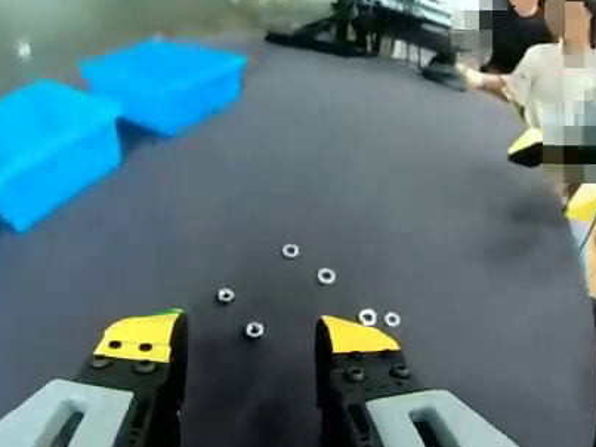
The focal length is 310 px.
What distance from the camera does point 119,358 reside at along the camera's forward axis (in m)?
0.07

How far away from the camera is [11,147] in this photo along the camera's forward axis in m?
0.21

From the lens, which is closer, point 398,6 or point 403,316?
point 403,316

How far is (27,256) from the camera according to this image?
0.477 feet

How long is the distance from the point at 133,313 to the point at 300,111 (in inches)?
10.55

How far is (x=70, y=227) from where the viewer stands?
0.560 feet

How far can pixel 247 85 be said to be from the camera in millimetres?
373

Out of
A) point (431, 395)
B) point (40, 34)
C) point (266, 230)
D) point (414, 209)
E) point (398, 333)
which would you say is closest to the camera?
point (431, 395)

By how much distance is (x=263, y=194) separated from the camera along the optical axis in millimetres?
222

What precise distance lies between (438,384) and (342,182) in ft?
0.54

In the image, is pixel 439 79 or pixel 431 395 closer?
pixel 431 395

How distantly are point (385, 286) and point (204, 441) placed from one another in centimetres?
12.6

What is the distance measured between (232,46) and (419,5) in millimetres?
392

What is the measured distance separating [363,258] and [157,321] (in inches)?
5.16

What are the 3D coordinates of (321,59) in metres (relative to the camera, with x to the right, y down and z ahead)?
(0.049, -0.287, 0.504)

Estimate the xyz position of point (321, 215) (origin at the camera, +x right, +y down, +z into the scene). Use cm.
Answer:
(1.6, -0.5, 21.4)

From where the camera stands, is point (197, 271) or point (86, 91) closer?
point (197, 271)

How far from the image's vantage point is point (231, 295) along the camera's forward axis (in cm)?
15.8

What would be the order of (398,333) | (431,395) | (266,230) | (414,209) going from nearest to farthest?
(431,395), (398,333), (266,230), (414,209)

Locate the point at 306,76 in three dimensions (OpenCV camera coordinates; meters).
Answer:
(0.017, -0.215, 0.427)

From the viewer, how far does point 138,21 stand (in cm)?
42.5

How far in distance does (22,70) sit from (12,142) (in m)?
0.19

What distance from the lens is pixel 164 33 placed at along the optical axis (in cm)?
49.3
